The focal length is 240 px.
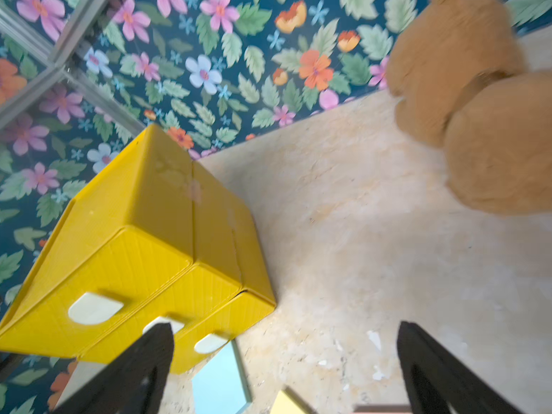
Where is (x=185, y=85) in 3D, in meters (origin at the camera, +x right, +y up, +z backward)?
(-0.231, 0.292, -0.605)

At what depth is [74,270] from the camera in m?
0.206

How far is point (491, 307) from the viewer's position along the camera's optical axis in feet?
0.706

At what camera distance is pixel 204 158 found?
0.786 metres

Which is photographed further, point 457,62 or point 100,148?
point 100,148

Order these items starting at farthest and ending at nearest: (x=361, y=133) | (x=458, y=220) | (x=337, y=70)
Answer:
(x=337, y=70) → (x=361, y=133) → (x=458, y=220)

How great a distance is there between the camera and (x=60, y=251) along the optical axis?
26.2 cm

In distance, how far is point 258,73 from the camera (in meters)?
0.534

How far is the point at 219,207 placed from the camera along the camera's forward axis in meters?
0.355

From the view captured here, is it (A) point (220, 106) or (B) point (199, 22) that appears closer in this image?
(B) point (199, 22)

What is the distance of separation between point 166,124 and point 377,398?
2.576 ft

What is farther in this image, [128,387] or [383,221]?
[383,221]

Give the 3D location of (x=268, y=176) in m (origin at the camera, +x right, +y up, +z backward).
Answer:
(-0.014, 0.062, -0.512)

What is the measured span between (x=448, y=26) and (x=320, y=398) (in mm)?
386

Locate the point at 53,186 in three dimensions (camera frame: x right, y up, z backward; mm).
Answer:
(-568, 49, -609)

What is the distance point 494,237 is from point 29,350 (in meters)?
0.482

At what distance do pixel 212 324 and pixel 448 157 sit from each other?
325 millimetres

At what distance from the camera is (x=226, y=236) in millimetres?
321

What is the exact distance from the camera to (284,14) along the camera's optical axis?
0.431 meters

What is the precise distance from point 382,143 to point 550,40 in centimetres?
24.4

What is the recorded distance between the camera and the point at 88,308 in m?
0.227

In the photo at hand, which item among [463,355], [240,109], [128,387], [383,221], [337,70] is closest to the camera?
[128,387]

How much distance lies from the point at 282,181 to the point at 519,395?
38.6cm
